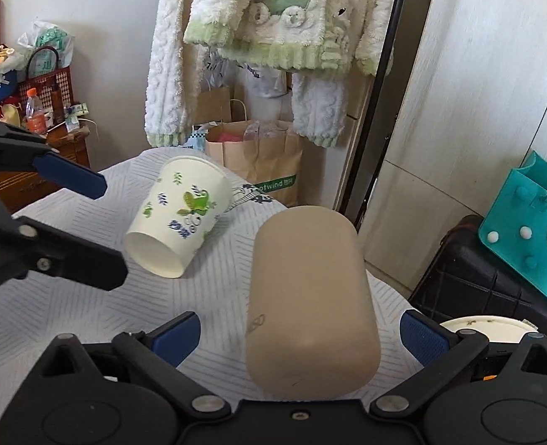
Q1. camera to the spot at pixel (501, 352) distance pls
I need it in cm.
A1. 6.6

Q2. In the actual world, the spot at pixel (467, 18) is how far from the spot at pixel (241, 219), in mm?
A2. 712

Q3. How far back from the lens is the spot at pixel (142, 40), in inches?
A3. 42.5

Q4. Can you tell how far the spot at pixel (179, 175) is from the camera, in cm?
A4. 23.2

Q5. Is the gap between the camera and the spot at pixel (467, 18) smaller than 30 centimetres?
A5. nope

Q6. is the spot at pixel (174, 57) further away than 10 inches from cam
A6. yep

